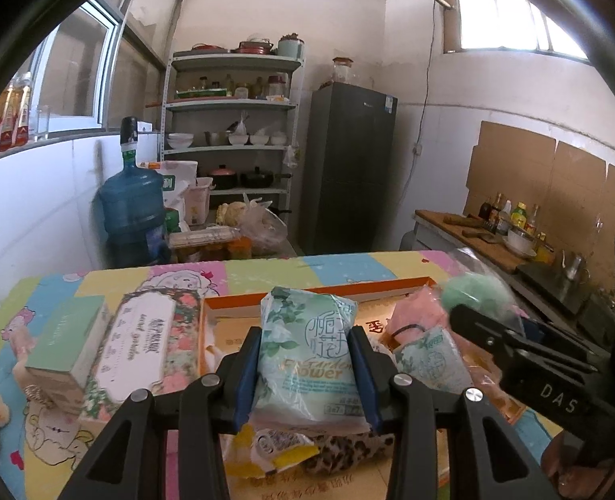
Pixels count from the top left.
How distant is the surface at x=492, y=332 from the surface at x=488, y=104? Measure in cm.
~172.5 centimetres
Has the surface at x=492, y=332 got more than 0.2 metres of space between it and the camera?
no
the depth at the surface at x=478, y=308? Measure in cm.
~13.0 centimetres
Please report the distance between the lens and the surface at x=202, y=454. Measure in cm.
~3.9 centimetres
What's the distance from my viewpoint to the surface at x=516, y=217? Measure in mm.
~954 millimetres
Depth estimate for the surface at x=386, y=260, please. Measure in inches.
~17.3 inches
